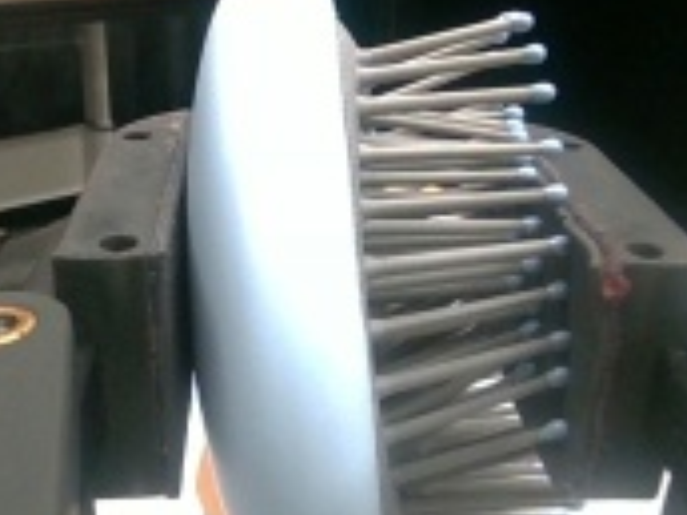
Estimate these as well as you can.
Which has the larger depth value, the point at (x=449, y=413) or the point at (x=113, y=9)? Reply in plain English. The point at (x=113, y=9) lies farther out.
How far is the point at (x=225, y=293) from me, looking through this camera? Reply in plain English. Depth: 8.4 cm.
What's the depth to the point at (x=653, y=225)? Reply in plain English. It's about 9.2 cm away.
